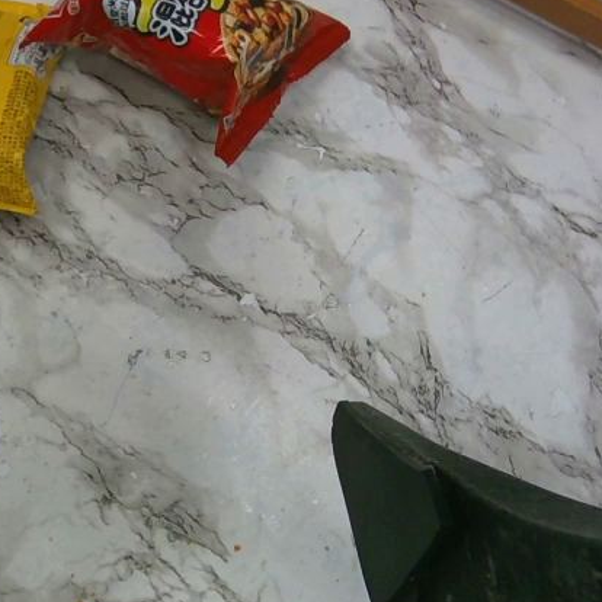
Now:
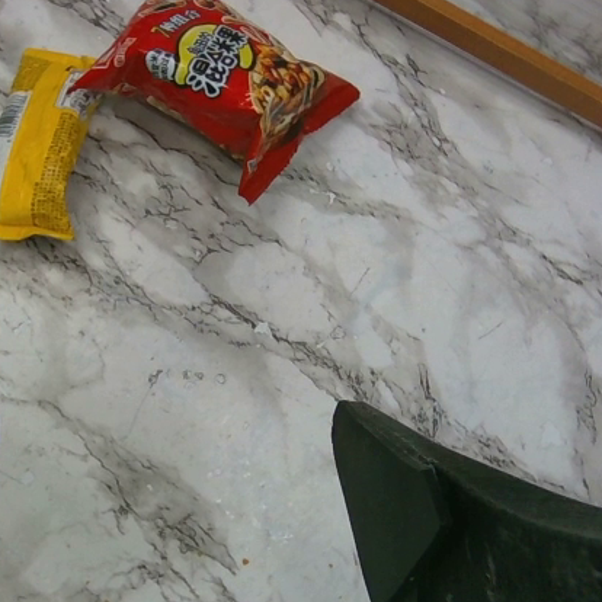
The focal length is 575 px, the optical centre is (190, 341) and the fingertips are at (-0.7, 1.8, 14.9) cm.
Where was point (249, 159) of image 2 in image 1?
[226, 115]
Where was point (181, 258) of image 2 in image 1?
[157, 226]
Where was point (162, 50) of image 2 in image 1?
out of view
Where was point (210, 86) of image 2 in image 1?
[176, 33]
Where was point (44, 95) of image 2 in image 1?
out of view
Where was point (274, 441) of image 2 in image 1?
[264, 421]
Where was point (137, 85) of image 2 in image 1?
[98, 34]
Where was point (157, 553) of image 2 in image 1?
[144, 542]
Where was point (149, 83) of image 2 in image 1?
[110, 32]
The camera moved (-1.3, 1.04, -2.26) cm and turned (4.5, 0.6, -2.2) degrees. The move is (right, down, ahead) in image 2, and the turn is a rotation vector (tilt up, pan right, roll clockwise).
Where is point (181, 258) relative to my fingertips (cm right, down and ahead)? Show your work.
In image 1: (157, 226)
Lens distortion: small
With the camera's turn undone = (157, 226) rotated by (-4.5, -0.6, 2.2) degrees = (155, 271)
Shift in x = 155 − 181 = -26 px
Pixels from centre = 155 − 190 = -35 px
Depth = (focal length × move right − pixels from centre × move ahead) / shift = (575 × (-1.3) − (-35) × (-2.26)) / (-26) = (-747.5 − 79.1) / (-26) = -826.6 / (-26) = 31.8 cm
Right of the camera = (x − centre x) × depth / focal length = (181 − 190) × 31.8 / 575 = -0.5 cm
Down from the camera = (y − centre y) × depth / focal length = (258 − 341) × 31.8 / 575 = -4.6 cm
From the fingertips = (right, down, depth) − fingertips = (-0.5, -4.6, 31.8) − (-0.7, 1.8, 14.9) = (0.2, -6.4, 16.9) cm
Between the fingers? no
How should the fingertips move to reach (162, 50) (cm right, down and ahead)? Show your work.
In image 1: out of view, so can't triangulate
Estimated depth ≈ 27.1 cm
Right of the camera ≈ -1.3 cm
Down from the camera ≈ -13.9 cm
From the fingertips = (right, down, depth) − fingertips = (-1.3, -13.9, 27.1) − (-0.7, 1.8, 14.9) = (-0.6, -15.7, 12.2) cm
Between the fingers? no
